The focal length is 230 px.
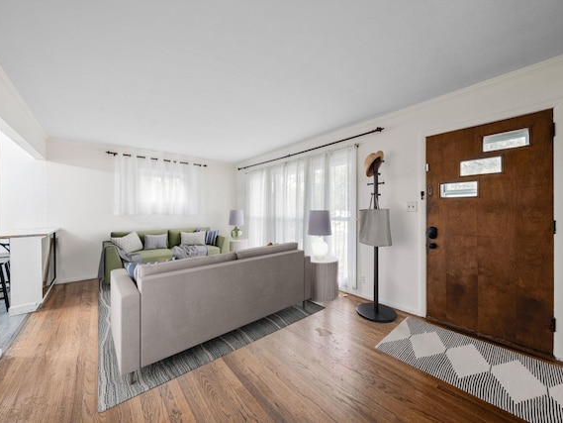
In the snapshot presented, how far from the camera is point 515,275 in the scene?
1.96 m

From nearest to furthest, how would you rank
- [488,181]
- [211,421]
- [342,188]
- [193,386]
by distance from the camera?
1. [211,421]
2. [193,386]
3. [488,181]
4. [342,188]

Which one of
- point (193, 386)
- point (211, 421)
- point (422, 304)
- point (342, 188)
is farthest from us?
point (342, 188)

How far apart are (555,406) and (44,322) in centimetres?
445

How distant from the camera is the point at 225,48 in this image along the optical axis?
1683 millimetres

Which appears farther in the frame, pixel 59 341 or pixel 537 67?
pixel 59 341

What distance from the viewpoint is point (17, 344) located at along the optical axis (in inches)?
84.2

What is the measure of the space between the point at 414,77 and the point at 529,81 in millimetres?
946

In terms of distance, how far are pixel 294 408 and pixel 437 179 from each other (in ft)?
8.13

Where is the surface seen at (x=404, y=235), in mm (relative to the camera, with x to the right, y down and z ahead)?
(1490, 289, 2707)

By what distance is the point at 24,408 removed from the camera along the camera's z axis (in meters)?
1.45

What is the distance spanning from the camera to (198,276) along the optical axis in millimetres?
1926

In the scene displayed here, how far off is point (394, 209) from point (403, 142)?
0.82 meters

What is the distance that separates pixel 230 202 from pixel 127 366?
441 centimetres

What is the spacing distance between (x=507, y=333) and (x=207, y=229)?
5.05 metres

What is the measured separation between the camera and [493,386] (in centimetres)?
154

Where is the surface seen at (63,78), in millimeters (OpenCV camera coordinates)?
(-1962, -1196, 2111)

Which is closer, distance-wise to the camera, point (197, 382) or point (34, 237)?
point (197, 382)

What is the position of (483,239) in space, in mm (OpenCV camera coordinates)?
(1945, 268, 2128)

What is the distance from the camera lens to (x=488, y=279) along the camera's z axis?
6.89ft

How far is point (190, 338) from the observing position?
1.89m

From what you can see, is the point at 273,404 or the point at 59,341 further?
the point at 59,341

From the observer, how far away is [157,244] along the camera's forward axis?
4.44 metres
